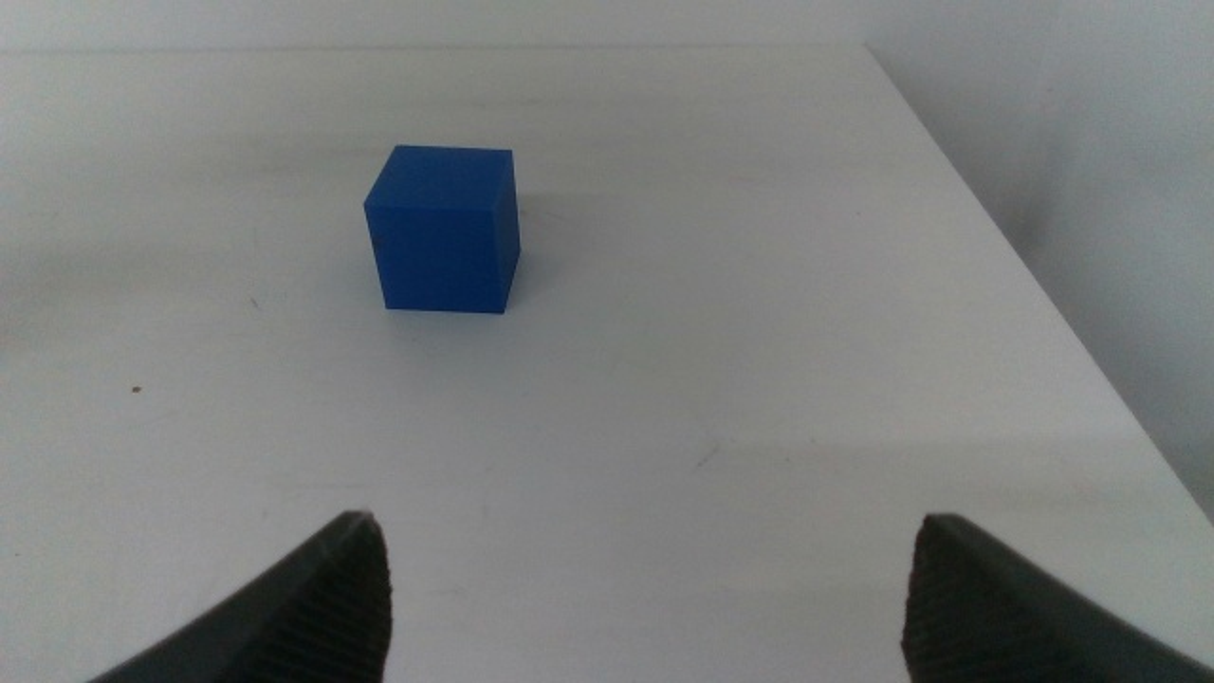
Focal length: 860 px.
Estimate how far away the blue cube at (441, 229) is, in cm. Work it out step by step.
Physical span ~ 6.9 cm
Opposite edges: (441, 148), (441, 310)
Apparent span = 310 - 148 = 162 px
Distance = focal length * physical span / apparent span = 860 * 6.9 / 162 = 36.6 cm
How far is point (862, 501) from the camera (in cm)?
28.7
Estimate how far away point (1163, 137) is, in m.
0.50
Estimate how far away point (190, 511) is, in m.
0.29
